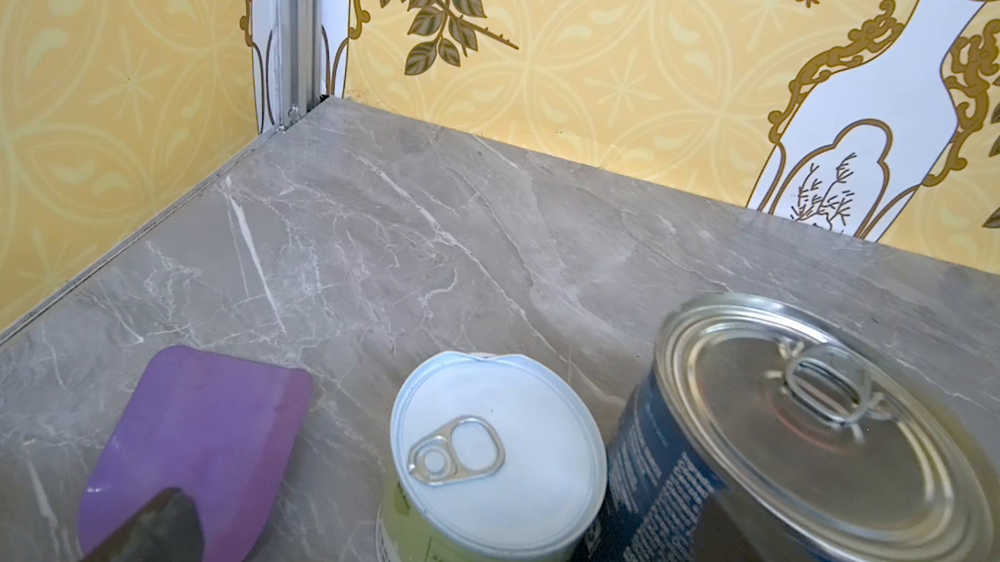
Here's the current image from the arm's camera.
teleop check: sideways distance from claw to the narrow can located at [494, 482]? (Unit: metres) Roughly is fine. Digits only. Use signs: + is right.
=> 0.02
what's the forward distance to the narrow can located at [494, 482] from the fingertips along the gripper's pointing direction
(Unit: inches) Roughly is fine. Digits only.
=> 2
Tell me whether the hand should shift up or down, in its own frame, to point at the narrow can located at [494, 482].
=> down
